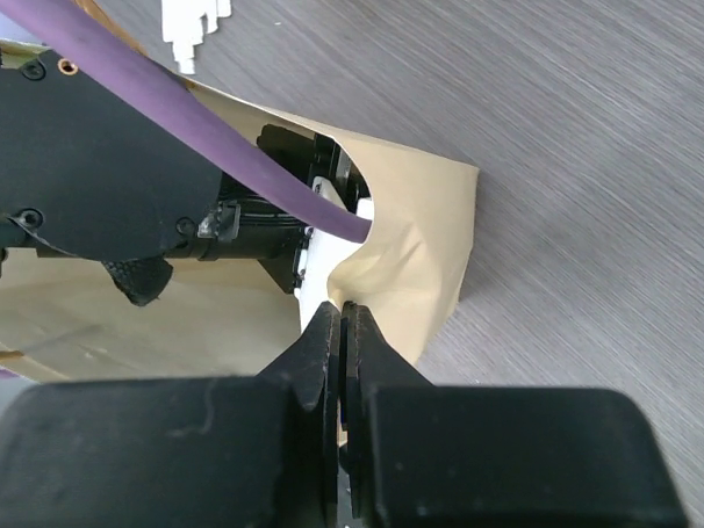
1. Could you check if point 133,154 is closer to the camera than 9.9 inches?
yep
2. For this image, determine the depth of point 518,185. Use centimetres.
35.8 centimetres
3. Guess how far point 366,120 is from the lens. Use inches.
16.0 inches
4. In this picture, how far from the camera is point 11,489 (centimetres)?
3.1 centimetres
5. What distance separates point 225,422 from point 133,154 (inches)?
4.2 inches
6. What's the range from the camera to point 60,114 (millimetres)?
111 millimetres
